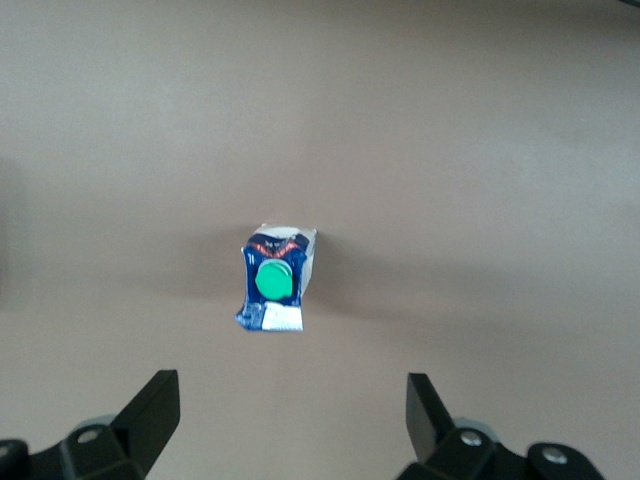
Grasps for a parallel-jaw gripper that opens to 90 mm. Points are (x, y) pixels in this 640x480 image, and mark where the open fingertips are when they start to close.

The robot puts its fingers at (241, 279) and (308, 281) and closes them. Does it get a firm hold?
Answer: Yes

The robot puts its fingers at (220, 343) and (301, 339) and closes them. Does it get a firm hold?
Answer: No

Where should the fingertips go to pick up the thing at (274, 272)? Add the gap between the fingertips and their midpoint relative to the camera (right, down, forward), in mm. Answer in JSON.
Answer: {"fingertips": [[238, 279], [313, 284]], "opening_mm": 74, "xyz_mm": [-46, 40, 382]}

